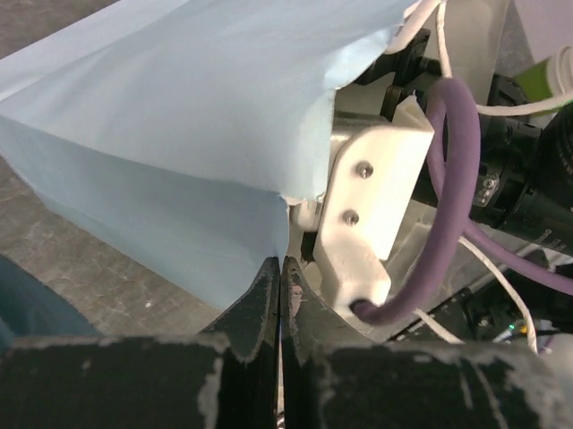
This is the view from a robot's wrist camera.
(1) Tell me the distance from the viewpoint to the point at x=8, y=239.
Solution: The point at x=8, y=239 sits about 12.4 inches away.
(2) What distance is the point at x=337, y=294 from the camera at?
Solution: 5.2 inches.
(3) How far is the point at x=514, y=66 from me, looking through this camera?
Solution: Depth: 25.5 inches.
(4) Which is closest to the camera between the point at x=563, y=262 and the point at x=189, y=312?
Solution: Pretty sure it's the point at x=189, y=312.
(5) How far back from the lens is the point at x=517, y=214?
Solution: The camera is 7.4 inches from the point at x=517, y=214.
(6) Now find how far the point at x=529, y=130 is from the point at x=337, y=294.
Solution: Roughly 5.3 inches in a straight line.
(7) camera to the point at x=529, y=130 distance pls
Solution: Somewhere near 7.4 inches.
